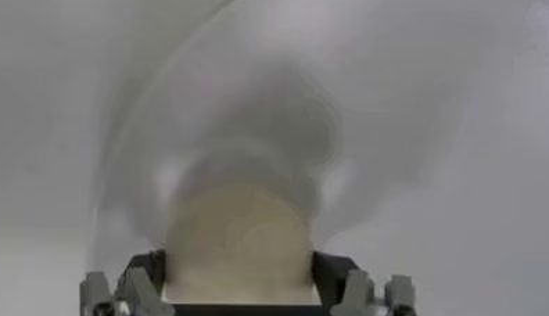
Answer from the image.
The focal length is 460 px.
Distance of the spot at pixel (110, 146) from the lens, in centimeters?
From the viewpoint of this photo, the spot at pixel (110, 146) is 23.7 centimeters away.
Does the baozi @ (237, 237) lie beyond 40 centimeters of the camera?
No.
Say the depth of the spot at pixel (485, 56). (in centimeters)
In this image, the depth of the spot at pixel (485, 56) is roughly 25.2 centimeters.
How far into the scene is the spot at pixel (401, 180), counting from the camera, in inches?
The depth of the spot at pixel (401, 180) is 10.1 inches.
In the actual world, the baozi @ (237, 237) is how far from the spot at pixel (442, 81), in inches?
The vector from the baozi @ (237, 237) to the spot at pixel (442, 81) has a length of 5.3 inches.
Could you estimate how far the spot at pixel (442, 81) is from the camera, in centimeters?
Seen from the camera, the spot at pixel (442, 81) lies at a depth of 25.2 centimeters.
